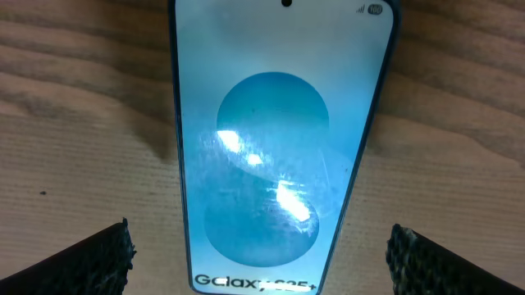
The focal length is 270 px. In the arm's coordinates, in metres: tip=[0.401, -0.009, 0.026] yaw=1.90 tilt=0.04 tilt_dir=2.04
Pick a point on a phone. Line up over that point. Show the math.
Phone: pixel (281, 60)
Where the gripper would land: (260, 197)
Gap right in the picture ~ 0.008 m
Gap up in the picture ~ 0.060 m
Picture right, in the arm's axes = (cos(yaw), sin(yaw)) = (cos(1.90), sin(1.90)) = (-0.323, 0.946)
Picture up, in the arm's axes = (-sin(yaw), cos(yaw)) = (-0.946, -0.323)
Move = gap right * picture right + gap up * picture up = 0.008 * (-0.323, 0.946) + 0.060 * (-0.946, -0.323) = (-0.059, -0.012) m
New position = tip + move = (0.401, -0.009) + (-0.059, -0.012) = (0.342, -0.021) m
Distance to move = sqrt((-0.059)**2 + (-0.012)**2) = 0.060 m
Lined up before moving (within 0.02 m)? 0.060 >= 0.02, so no
